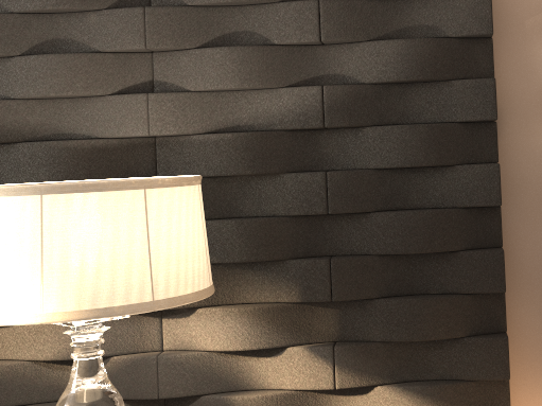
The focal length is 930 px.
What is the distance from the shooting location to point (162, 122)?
2231 millimetres

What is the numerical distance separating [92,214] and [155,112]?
0.61 meters

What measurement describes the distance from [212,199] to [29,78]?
1.64 feet

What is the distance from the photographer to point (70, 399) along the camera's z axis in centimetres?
185

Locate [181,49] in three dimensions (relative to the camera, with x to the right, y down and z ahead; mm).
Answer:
(-204, -359, 2245)

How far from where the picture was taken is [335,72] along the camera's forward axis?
7.19 feet

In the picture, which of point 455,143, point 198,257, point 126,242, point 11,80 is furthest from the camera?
point 11,80

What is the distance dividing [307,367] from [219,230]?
0.37 metres

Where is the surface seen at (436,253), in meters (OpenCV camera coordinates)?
(0.38, 0.12, 2.16)

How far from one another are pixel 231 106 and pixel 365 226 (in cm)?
42

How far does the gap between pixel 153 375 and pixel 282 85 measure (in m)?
0.72

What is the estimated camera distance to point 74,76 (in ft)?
7.41

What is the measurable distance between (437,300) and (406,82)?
0.51 metres

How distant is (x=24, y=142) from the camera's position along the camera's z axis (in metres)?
2.31

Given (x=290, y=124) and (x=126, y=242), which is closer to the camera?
(x=126, y=242)

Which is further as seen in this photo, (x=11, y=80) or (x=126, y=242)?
(x=11, y=80)

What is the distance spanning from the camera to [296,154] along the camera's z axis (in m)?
2.21

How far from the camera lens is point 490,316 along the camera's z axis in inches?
84.8

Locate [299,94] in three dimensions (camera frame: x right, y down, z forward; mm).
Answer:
(64, -249, 2176)

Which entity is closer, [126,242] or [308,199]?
[126,242]

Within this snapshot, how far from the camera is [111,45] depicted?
2254 mm

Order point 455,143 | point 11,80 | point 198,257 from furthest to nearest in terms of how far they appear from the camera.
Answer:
1. point 11,80
2. point 455,143
3. point 198,257

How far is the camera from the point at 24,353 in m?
2.33
